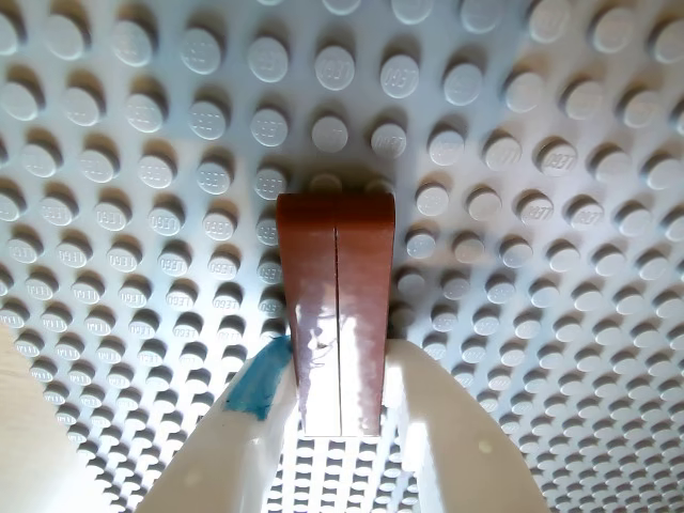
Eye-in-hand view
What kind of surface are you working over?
A grey studded LEGO baseplate
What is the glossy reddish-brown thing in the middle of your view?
It looks like a pair of smooth brown toy building pieces set side by side.
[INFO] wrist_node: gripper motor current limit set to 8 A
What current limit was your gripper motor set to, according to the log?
8 A
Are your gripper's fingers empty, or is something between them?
Something is between them
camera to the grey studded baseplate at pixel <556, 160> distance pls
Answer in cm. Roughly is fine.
It's roughly 10cm from the lens.
